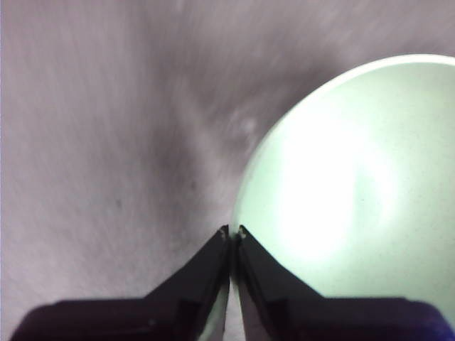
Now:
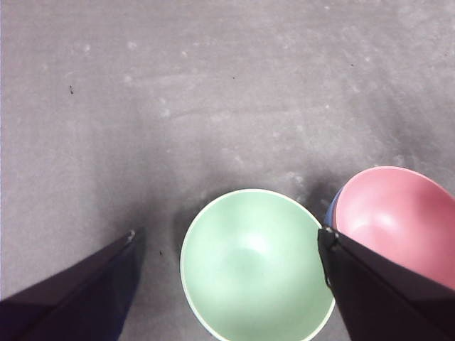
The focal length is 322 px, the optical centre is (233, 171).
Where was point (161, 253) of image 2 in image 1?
[192, 184]
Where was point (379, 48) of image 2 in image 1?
out of view
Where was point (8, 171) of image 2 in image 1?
[9, 98]
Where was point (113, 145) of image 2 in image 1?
[120, 53]
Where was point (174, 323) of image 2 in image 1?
hidden
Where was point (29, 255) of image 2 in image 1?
[54, 193]
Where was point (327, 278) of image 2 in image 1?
on the gripper
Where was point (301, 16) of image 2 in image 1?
out of view
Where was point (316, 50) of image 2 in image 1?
out of view
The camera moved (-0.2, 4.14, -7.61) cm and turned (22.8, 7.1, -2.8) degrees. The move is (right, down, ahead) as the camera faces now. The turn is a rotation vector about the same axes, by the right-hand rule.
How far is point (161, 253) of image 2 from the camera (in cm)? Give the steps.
Match in image 1: (192, 184)
Lens distortion: small
With the camera's turn undone = (192, 184) rotated by (-22.8, -7.1, 2.8) degrees = (139, 321)
Parallax in y = 321 - 253 = 68 px
Pixels from centre = 321 - 171 = 150 px
Depth = (focal length · move down - pixels from centre · move ahead) / parallax = (322 · 4.14 - 150 · (-7.61)) / 68 = (1333.08 - (-1141.5)) / 68 = 2474.58 / 68 = 36.4 cm
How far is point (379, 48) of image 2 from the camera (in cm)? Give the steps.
Match in image 1: out of view, so can't triangulate
Depth ≈ 62.7 cm
